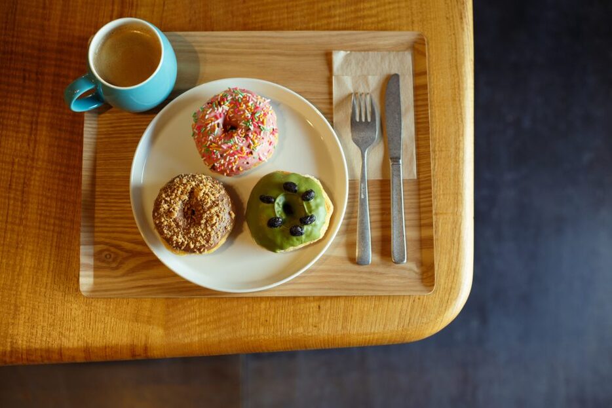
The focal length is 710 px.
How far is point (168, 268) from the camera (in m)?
0.755
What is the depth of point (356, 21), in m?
0.788
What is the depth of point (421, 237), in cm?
76.0
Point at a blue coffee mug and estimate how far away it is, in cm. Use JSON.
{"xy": [124, 93], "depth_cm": 71.4}
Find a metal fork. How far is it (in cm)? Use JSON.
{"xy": [363, 143], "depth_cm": 76.9}
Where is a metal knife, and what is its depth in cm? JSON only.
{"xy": [395, 167], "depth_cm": 76.3}
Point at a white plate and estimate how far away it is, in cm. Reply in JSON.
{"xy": [289, 156], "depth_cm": 77.8}
